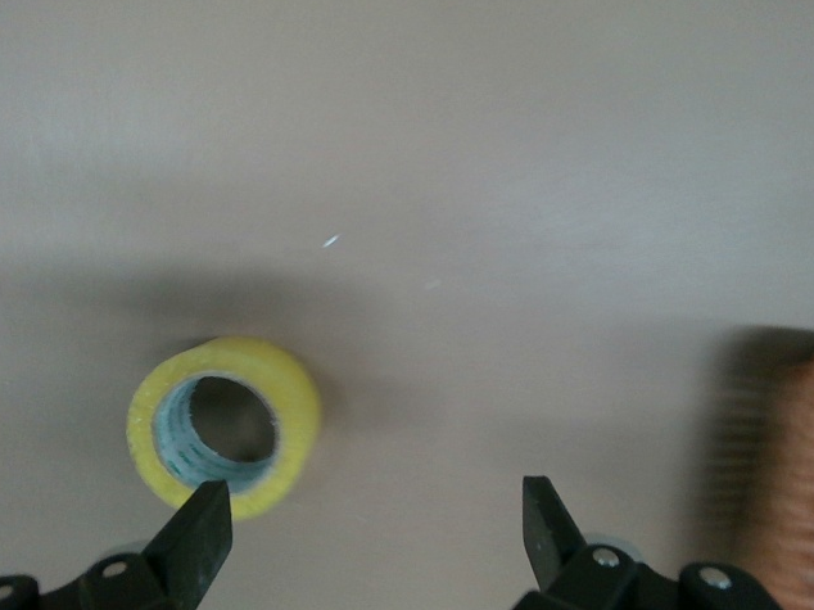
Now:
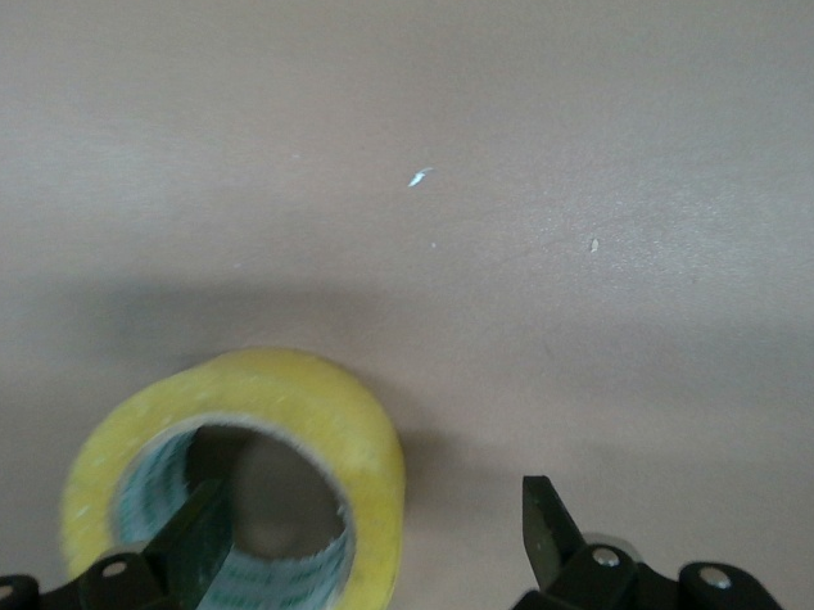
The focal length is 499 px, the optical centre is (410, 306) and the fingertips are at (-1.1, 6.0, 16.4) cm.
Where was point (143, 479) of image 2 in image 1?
[169, 406]
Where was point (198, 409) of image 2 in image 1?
[202, 368]
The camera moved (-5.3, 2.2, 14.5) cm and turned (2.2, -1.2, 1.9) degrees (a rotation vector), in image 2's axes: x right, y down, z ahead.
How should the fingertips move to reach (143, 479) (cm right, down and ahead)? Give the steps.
Match in image 1: (169, 406)
Lens distortion: small
Corrected for the turn = (169, 406) rotated by (-2.2, 1.2, -1.9) degrees = (183, 433)
Disparity in y = 433 - 479 = -46 px
Pixels from centre = 433 - 306 = 127 px
Depth = (focal length * move down - pixels from centre * move ahead) / disparity = (499 * 2.2 - 127 * 14.5) / (-46) = (1097.8 - 1841.5) / (-46) = -743.7 / (-46) = 16.2 cm
Right of the camera = (x - centre x) * depth / focal length = (143 - 410) * 16.2 / 499 = -8.7 cm
Down from the camera = (y - centre y) * depth / focal length = (479 - 306) * 16.2 / 499 = 5.6 cm
From the fingertips = (right, down, depth) - fingertips = (-8.7, 5.6, 16.2) - (-1.1, 6.0, 16.4) = (-7.6, -0.4, -0.2) cm
Would closing now pinch that exact spot? no
